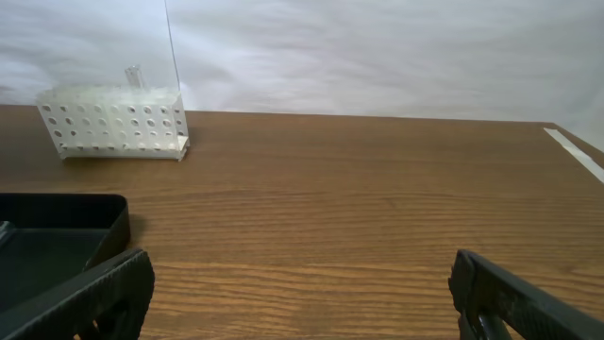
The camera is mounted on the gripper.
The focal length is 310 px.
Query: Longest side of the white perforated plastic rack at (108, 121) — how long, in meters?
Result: 0.194m.
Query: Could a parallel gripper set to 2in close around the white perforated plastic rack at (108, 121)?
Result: No.
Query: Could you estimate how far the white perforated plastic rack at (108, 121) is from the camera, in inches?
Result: 17.0in.
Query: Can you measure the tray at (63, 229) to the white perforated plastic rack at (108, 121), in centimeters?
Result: 16.8cm.
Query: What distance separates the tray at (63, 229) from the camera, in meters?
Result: 0.333m.
